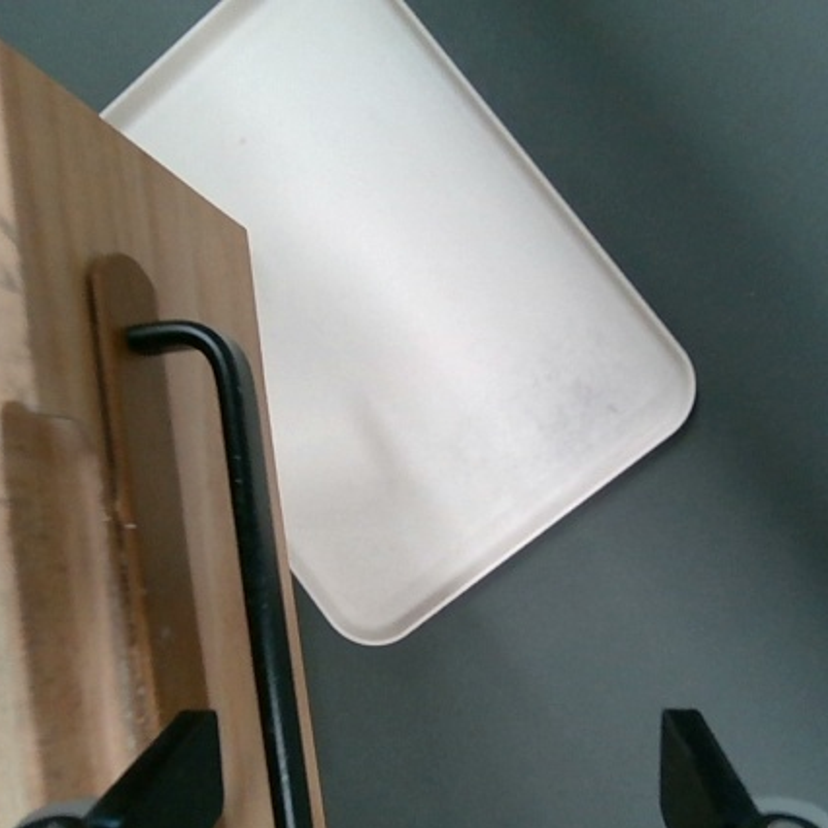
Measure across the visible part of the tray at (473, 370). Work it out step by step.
Real size: about 38.7 cm
Edge pixels: (173, 50), (541, 532)
Size in the image = sqrt((541 - 173)^2 + (532 - 50)^2) = 606 px
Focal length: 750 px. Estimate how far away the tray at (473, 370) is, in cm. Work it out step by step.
Distance from the camera = focal length * real size / size in the image = 750 * 38.7 / 606 = 47.9 cm
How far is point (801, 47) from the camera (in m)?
0.427
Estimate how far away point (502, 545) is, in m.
0.461
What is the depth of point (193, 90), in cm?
47.8
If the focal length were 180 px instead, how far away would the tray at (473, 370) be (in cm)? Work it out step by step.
Distance from the camera = focal length * real size / size in the image = 180 * 38.7 / 606 = 11.5 cm
